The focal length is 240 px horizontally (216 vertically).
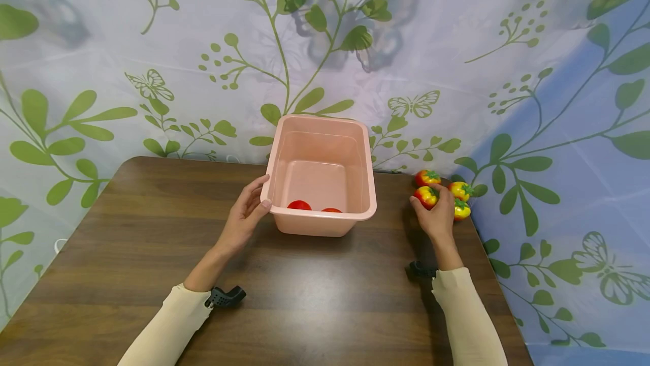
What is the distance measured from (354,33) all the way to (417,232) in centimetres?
54.0

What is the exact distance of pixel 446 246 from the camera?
490 mm

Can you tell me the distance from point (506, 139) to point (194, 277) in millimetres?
762

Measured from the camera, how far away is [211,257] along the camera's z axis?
41.1 cm

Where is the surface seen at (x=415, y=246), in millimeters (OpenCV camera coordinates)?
(245, 179, 619)

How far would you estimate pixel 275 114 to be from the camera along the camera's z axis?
2.002 ft

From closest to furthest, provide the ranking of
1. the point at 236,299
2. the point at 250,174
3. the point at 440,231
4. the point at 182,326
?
the point at 182,326, the point at 236,299, the point at 440,231, the point at 250,174

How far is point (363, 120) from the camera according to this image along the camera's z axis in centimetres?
62.3

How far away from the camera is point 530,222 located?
51.0 cm

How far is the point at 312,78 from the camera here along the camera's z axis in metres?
0.53

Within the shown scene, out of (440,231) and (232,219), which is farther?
(440,231)

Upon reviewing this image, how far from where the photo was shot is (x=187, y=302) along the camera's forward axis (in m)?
0.39

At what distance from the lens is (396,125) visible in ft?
2.07

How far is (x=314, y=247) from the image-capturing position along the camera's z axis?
0.59 meters

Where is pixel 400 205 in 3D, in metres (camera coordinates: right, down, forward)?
(0.234, 0.070, 0.695)

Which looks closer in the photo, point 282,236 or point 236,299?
point 236,299

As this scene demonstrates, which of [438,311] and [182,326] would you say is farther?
[438,311]

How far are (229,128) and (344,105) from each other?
11.82 inches

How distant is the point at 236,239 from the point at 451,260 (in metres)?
0.42

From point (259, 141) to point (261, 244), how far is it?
0.31 metres

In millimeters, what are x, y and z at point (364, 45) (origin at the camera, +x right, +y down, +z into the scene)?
(87, -301, 467)

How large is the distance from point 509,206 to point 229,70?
715 millimetres

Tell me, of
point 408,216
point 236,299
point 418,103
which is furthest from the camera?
point 408,216
